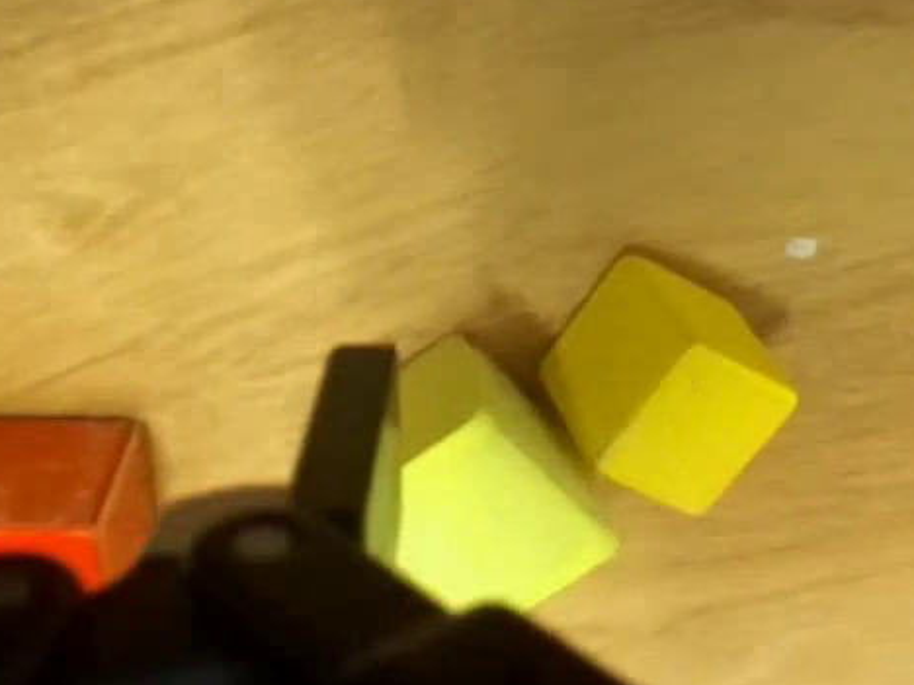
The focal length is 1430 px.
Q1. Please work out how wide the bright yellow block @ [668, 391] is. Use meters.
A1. Close to 0.035 meters.

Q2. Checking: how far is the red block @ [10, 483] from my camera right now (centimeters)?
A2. I'd estimate 22.4 centimeters.

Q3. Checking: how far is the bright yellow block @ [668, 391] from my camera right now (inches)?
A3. Maybe 8.3 inches.

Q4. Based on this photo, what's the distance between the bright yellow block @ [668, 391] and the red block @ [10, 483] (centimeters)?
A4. Roughly 10.4 centimeters in a straight line.

